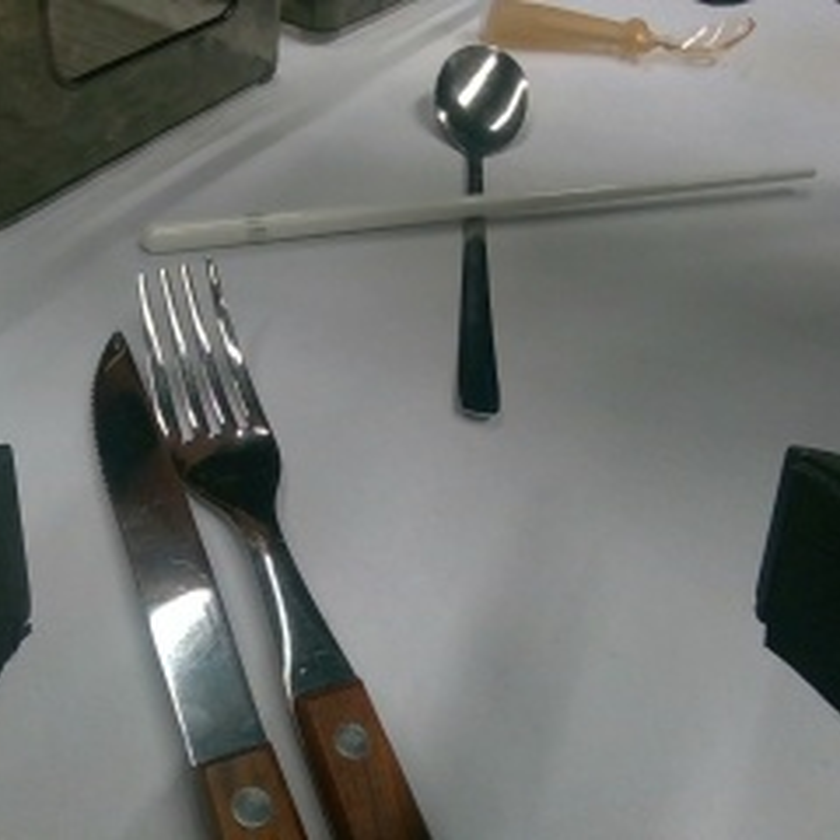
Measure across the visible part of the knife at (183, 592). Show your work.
Real size ≈ 1.3 cm
Opposite edges: (145, 606), (211, 583)
Size in pixels = √((211 - 145)² + (606 - 583)²) = 70 px
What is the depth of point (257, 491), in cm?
16.4
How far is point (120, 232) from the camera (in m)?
0.224
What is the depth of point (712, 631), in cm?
15.9
